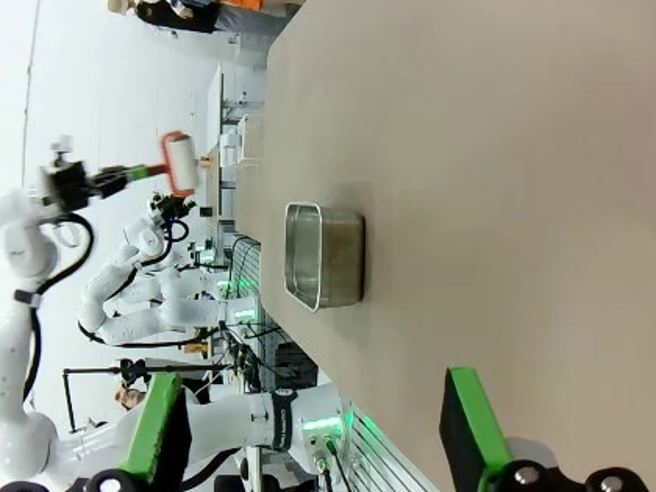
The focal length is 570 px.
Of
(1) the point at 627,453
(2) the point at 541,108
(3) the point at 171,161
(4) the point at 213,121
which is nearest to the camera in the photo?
(1) the point at 627,453

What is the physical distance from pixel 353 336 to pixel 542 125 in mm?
404

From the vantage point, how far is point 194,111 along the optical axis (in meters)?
4.247

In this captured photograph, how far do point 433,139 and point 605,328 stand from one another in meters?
0.252

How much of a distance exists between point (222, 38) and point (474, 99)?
4.298 metres

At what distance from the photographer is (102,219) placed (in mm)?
4123

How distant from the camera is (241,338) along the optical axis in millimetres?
2352

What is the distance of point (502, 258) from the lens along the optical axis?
393 millimetres

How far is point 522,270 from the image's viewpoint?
1.206 feet

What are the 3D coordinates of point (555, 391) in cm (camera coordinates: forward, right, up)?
(32.9, 14.2, -9.1)

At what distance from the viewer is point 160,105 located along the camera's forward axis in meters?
4.177

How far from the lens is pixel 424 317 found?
51.0 centimetres

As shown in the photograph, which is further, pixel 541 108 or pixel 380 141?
pixel 380 141

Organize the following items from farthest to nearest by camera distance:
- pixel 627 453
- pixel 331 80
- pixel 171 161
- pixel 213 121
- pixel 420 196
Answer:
1. pixel 213 121
2. pixel 171 161
3. pixel 331 80
4. pixel 420 196
5. pixel 627 453

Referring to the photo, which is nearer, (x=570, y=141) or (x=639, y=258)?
(x=639, y=258)

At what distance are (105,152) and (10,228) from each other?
3.365 m

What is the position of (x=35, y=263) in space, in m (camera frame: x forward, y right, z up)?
(0.969, -0.548, -0.032)

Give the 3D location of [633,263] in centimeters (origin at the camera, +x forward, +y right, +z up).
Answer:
(27.1, 16.1, -0.9)

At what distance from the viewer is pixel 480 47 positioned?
1.359 feet

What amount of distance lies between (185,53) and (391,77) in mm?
4076

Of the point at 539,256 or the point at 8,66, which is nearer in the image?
the point at 539,256

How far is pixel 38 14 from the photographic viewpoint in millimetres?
3861

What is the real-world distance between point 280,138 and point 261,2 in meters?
2.950
